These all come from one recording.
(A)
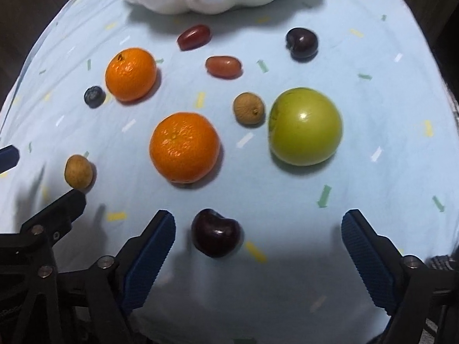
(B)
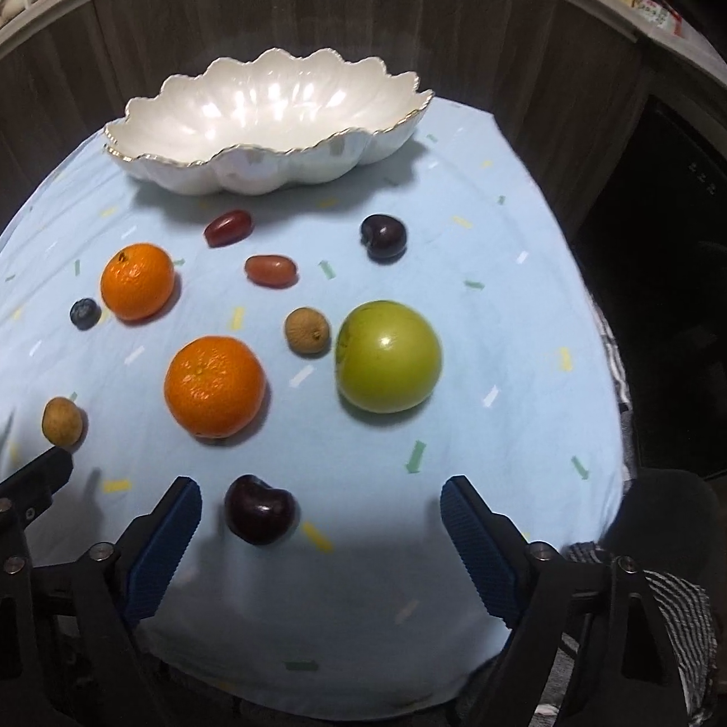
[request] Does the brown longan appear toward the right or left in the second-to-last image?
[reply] left
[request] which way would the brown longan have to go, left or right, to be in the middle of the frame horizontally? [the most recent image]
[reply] right
